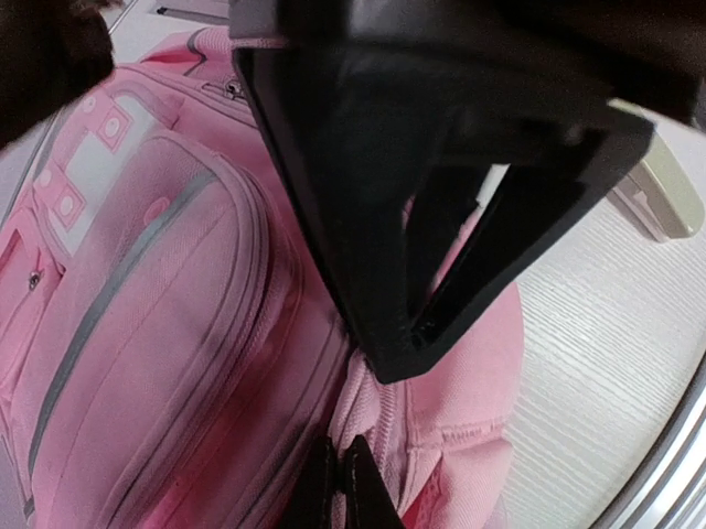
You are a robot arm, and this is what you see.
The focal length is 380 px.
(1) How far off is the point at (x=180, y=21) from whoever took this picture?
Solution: 13.2 in
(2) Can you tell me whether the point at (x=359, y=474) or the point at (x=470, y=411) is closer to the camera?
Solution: the point at (x=359, y=474)
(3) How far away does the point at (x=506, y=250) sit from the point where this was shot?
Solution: 2.8 in
